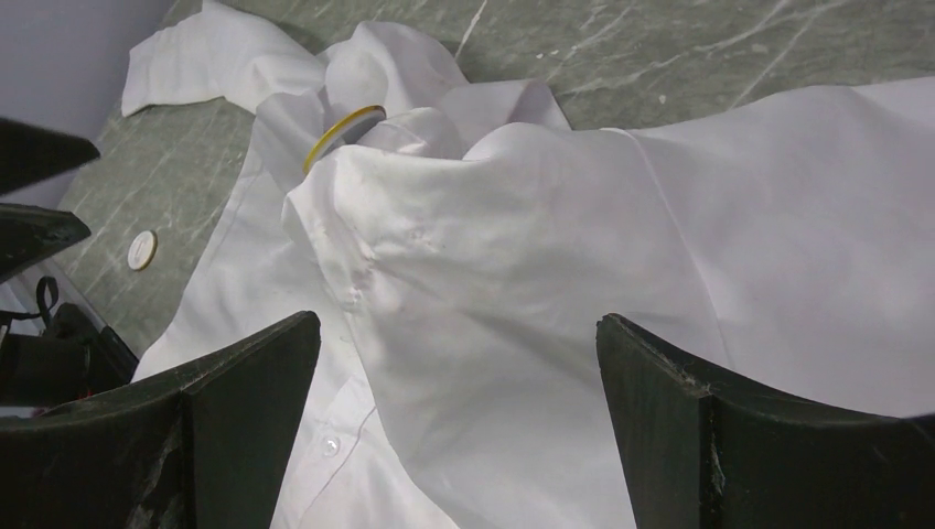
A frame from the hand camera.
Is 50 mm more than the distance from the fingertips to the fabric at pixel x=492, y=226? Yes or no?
Yes
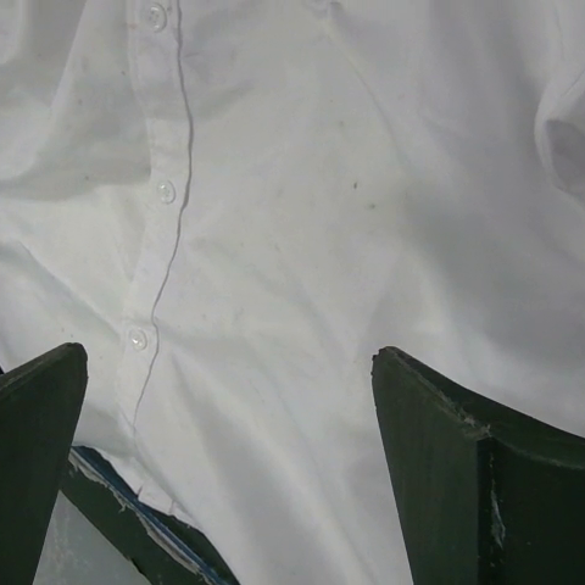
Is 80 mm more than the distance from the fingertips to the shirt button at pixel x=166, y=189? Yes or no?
No
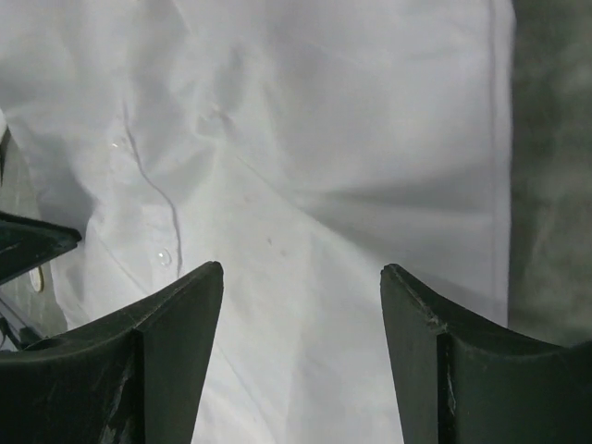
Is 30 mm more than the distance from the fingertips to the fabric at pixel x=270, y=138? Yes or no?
No
